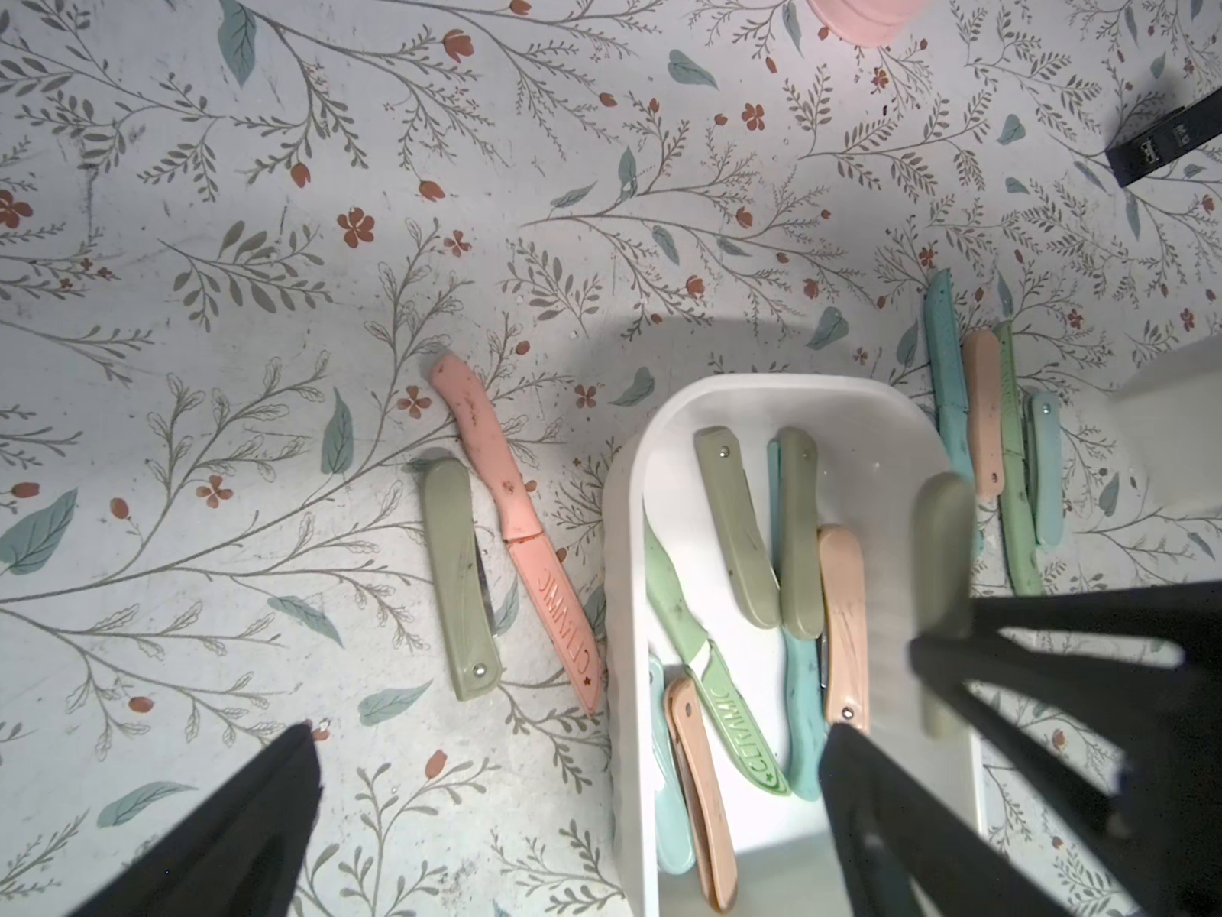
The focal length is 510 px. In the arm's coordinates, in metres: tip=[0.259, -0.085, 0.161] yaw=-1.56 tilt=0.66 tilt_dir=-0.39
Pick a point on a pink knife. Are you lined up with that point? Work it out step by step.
Pink knife: at (517, 547)
Going straight down, the gripper lands at: (477, 621)
Gap right in the image: about 0.018 m
Gap up in the image: about 0.030 m
Image right, in the arm's axes = (cos(yaw), sin(yaw)) = (cos(-1.56), sin(-1.56)) = (0.011, -1.000)
Image up, in the arm's axes = (-sin(yaw), cos(yaw)) = (1.000, 0.011)
Move = gap right * image right + gap up * image up = 0.018 * (0.011, -1.000) + 0.030 * (1.000, 0.011) = (0.030, -0.018) m
Target = tip + move = (0.259, -0.085) + (0.030, -0.018) = (0.289, -0.103) m
Length of the move = sqrt(0.030^2 + (-0.018)^2) = 0.035 m
Lined up (within 0.02 m)? 0.035 >= 0.02, so no
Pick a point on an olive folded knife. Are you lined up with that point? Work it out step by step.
Olive folded knife: at (456, 579)
Going straight down, the gripper lands at: (477, 621)
Gap right in the image: about -0.010 m
Gap up in the image: about 0.017 m
Image right, in the arm's axes = (cos(yaw), sin(yaw)) = (cos(-1.56), sin(-1.56)) = (0.011, -1.000)
Image up, in the arm's axes = (-sin(yaw), cos(yaw)) = (1.000, 0.011)
Move = gap right * image right + gap up * image up = -0.010 * (0.011, -1.000) + 0.017 * (1.000, 0.011) = (0.017, 0.010) m
Target = tip + move = (0.259, -0.085) + (0.017, 0.010) = (0.276, -0.075) m
Length of the move = sqrt(0.017^2 + 0.010^2) = 0.01972 m
Lined up (within 0.02 m)? 0.01972 < 0.02, so yes
